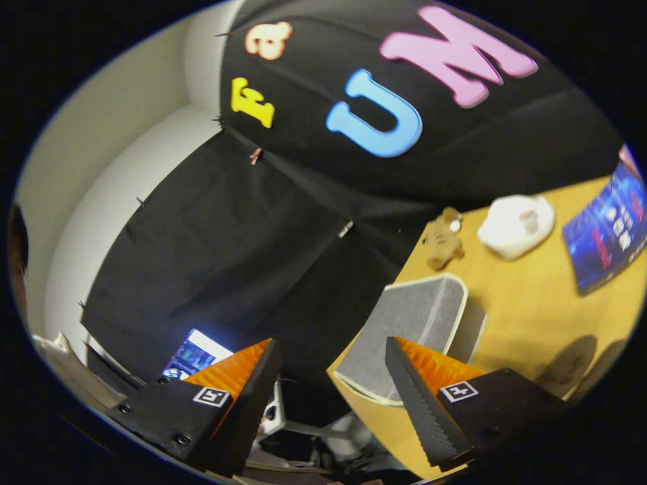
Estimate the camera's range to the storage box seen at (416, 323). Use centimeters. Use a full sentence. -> Looking through the camera, the storage box seen at (416, 323) is about 32.7 centimeters away.
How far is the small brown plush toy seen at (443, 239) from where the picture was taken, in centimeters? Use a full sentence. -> The estimated depth of the small brown plush toy seen at (443, 239) from the camera is 63.4 centimeters.
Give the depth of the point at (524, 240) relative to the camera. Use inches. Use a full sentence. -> The distance from the camera to the point at (524, 240) is 12.8 inches.
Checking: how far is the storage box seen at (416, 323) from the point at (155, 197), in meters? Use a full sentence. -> The straight-line distance between the storage box seen at (416, 323) and the point at (155, 197) is 1.579 meters.
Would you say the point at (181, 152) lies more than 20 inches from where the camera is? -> Yes.
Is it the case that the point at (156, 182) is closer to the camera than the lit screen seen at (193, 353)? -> No.
